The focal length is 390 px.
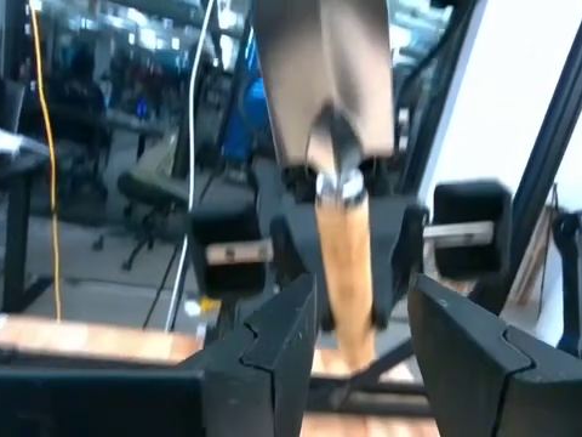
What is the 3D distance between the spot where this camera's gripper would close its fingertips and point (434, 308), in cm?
2.8

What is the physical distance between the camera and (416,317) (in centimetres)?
9.4

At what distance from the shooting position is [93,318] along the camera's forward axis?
2102 millimetres

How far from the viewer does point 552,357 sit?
0.192 feet

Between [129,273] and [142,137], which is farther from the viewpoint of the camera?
[142,137]

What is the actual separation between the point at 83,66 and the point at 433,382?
377.6 centimetres

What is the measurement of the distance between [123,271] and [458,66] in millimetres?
3095

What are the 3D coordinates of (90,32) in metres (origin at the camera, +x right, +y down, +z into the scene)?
(-1.555, -1.453, 3.198)

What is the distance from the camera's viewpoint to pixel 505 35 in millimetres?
3069

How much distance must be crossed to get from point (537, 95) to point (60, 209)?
13.159 ft

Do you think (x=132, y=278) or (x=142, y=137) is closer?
(x=132, y=278)

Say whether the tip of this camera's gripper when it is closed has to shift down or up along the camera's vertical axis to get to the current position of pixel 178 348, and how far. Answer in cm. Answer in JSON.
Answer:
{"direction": "down", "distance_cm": 20.4}

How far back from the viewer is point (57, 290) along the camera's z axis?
7.211 ft

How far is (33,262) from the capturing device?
241.4 centimetres

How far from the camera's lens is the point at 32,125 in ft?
7.75

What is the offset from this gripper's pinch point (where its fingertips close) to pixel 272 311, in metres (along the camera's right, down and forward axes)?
(-0.023, -0.001, -0.028)

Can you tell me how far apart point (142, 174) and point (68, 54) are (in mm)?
1200

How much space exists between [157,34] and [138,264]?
185.6 cm

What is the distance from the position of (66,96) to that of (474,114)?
332.6 centimetres

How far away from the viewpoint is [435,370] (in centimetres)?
8.2

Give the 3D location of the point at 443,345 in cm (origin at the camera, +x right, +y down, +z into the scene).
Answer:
(3.2, 2.6, 7.8)

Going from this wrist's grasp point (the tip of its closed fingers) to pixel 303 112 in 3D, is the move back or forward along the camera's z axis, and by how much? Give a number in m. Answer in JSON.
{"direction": "forward", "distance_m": 0.022}

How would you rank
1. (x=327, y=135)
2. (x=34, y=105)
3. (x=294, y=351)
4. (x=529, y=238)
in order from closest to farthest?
(x=294, y=351)
(x=327, y=135)
(x=529, y=238)
(x=34, y=105)

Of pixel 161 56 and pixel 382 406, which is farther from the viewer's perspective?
pixel 161 56

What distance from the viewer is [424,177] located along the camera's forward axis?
11.666ft

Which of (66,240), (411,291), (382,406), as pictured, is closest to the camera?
(411,291)

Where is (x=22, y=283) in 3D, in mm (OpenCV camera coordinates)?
(-1278, 311, 1978)
